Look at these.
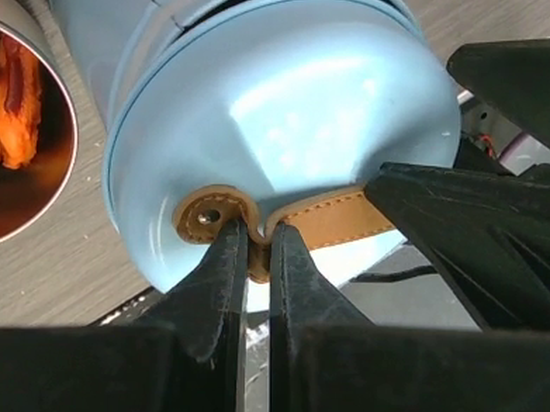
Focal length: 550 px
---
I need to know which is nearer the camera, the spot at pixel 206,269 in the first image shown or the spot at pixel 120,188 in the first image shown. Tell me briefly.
The spot at pixel 206,269 in the first image shown, it seems.
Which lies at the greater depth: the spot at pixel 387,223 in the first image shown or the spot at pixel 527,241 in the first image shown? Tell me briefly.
That would be the spot at pixel 387,223 in the first image shown.
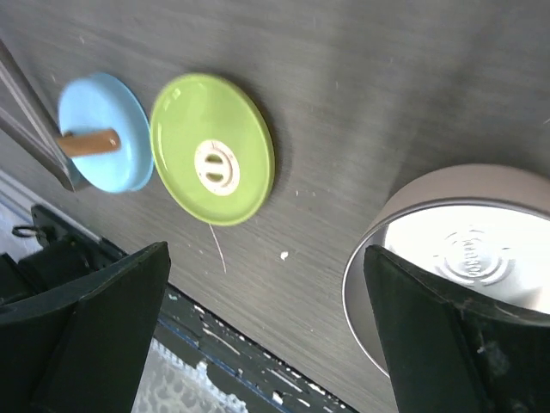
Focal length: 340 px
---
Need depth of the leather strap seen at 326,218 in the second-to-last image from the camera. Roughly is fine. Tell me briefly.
Roughly 0.15 m.
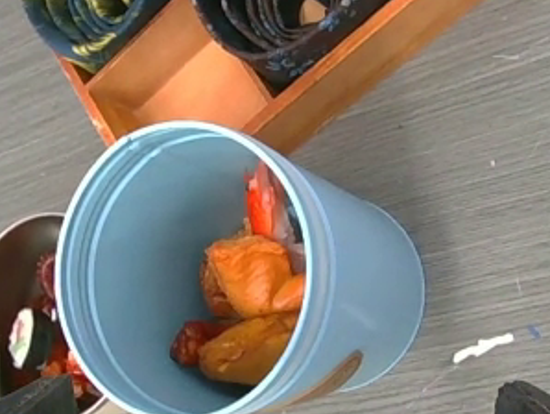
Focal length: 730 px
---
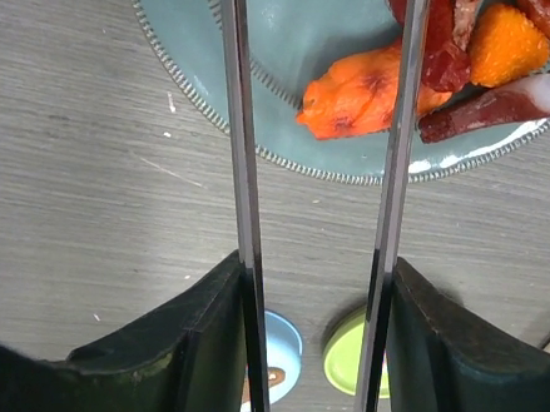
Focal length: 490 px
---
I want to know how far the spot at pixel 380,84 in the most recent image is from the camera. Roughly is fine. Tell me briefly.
The depth is 0.20 m.
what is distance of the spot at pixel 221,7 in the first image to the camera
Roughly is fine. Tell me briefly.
Its depth is about 0.14 m.
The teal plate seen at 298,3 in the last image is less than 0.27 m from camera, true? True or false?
true
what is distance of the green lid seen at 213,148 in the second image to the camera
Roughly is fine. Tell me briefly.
Looks like 0.25 m.
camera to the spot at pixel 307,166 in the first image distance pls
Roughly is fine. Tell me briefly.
0.14 m, roughly.
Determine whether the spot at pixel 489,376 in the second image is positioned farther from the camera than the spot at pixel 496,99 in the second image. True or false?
false
